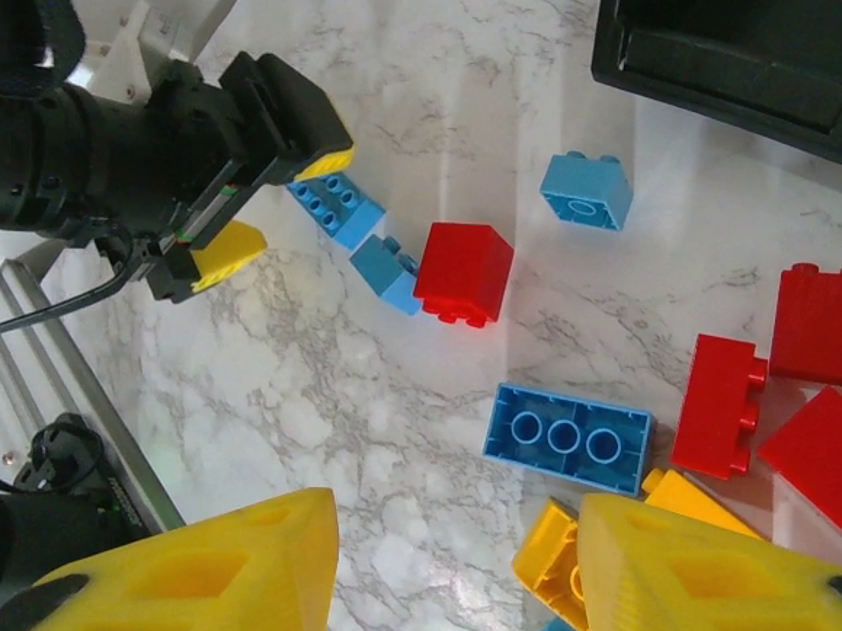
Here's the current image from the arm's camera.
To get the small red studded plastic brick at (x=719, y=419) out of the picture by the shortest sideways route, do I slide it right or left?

right

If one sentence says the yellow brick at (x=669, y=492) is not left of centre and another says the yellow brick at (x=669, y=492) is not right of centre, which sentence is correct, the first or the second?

the first

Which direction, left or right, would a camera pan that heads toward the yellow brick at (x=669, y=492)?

right

